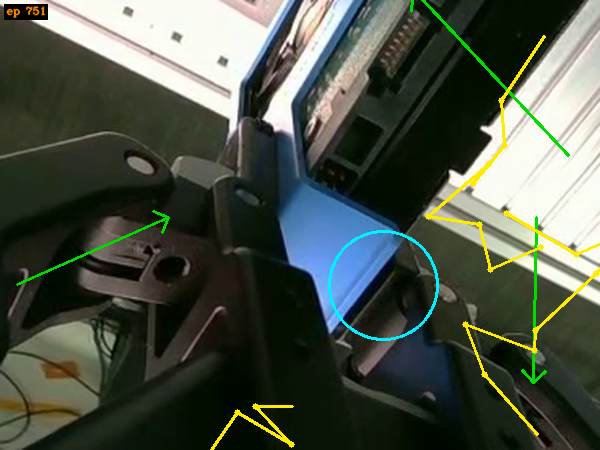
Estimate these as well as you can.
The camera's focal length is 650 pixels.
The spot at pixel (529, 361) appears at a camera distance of 12.3 cm.
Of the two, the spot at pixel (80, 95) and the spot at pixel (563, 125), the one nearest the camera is the spot at pixel (563, 125).
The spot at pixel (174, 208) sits 11.2 cm from the camera.
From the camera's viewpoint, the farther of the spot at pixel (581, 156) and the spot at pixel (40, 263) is the spot at pixel (581, 156).
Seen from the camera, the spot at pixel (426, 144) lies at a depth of 13.1 cm.
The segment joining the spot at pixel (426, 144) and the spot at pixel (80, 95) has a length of 133.0 cm.
